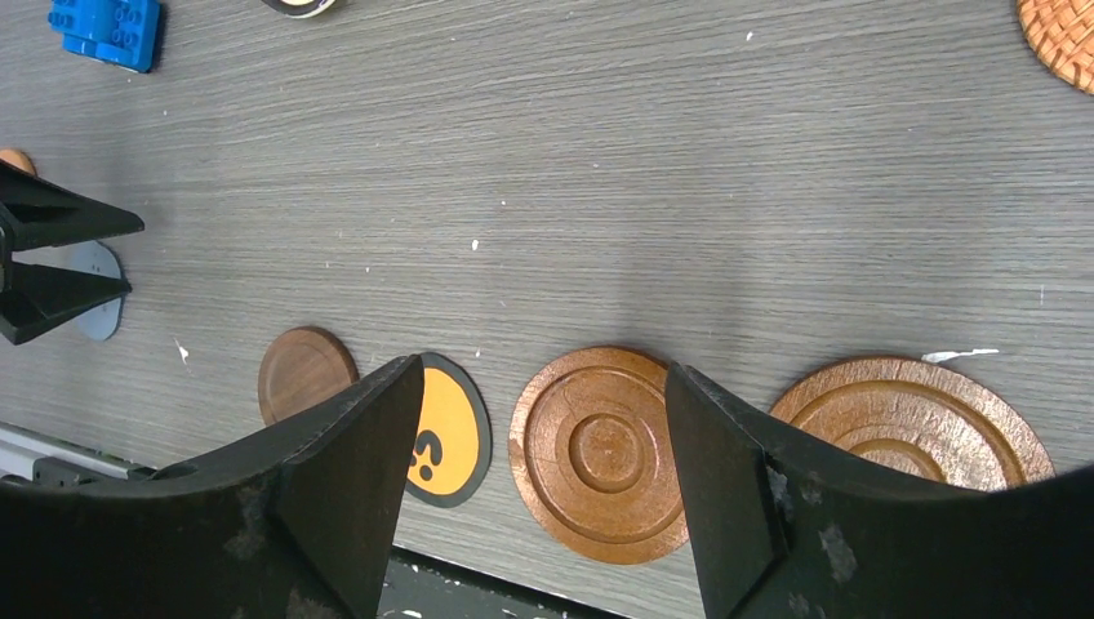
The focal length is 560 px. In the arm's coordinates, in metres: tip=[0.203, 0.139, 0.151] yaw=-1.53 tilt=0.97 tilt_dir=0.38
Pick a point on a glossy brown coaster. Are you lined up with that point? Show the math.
Glossy brown coaster: at (590, 450)
Spot straight below the gripper: (667, 348)
Error right in the picture: about -0.040 m
Error up in the picture: about -0.053 m
Picture right, in the arm's axes = (cos(yaw), sin(yaw)) = (cos(-1.53), sin(-1.53)) = (0.041, -0.999)
Picture up, in the arm's axes = (-sin(yaw), cos(yaw)) = (0.999, 0.041)
Move = error right * picture right + error up * picture up = -0.040 * (0.041, -0.999) + (-0.053) * (0.999, 0.041) = (-0.055, 0.038) m
Target = tip + move = (0.203, 0.139) + (-0.055, 0.038) = (0.148, 0.177) m
Length of the move = sqrt((-0.055)^2 + 0.038^2) = 0.067 m
Lined up (within 0.02 m)? 0.067 >= 0.02, so no
